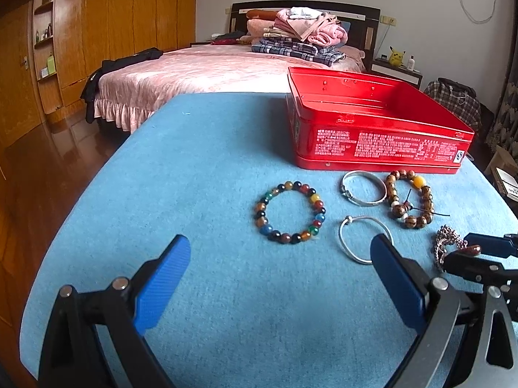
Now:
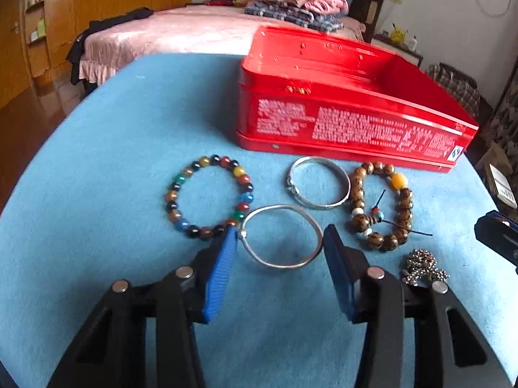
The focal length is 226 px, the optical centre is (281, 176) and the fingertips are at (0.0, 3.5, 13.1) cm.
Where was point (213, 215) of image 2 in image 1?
[298, 218]
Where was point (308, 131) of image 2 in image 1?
[351, 151]
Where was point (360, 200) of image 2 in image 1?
[395, 196]
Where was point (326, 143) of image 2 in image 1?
[363, 159]
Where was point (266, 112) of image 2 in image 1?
[322, 139]
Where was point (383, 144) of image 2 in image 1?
[404, 155]
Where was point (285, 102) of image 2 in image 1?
[336, 130]
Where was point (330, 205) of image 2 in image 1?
[375, 202]
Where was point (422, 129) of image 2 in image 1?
[431, 141]
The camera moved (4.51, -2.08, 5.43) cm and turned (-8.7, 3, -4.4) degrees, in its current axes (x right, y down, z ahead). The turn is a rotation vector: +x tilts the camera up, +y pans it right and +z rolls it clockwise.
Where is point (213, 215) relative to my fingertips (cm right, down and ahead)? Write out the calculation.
Same point in image 1: (298, 218)
Lens distortion: small
With the camera's turn undone = (298, 218) rotated by (8.7, -3, 4.4) degrees = (284, 184)
Shift in x = 284 − 213 = 71 px
Pixels from centre = 284 − 281 = 3 px
Depth = (focal length × move right − pixels from centre × move ahead) ÷ shift = (226 × 4.51 − 3 × 5.43) ÷ 71 = (1019.26 − 16.29) ÷ 71 = 1002.97 ÷ 71 = 14.1 cm
Right of the camera ≈ -4.4 cm
Down from the camera ≈ 2.5 cm
From the fingertips = (right, down, depth) − fingertips = (-4.4, 2.5, 14.1) − (0.0, 3.5, 13.1) = (-4.4, -1.0, 1.0) cm
Between the fingers? maybe
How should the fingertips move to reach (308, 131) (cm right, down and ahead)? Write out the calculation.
Same point in image 1: (351, 151)
Lens distortion: too large to triangulate
Estimated depth ≈ 17.3 cm
Right of the camera = (x − centre x) × depth ÷ focal length = (308 − 281) × 17.3 ÷ 226 = 2.1 cm
Down from the camera = (y − centre y) × depth ÷ focal length = (131 − 176) × 17.3 ÷ 226 = -3.4 cm
From the fingertips = (right, down, depth) − fingertips = (2.1, -3.4, 17.3) − (0.0, 3.5, 13.1) = (2.1, -6.9, 4.2) cm
Between the fingers? no
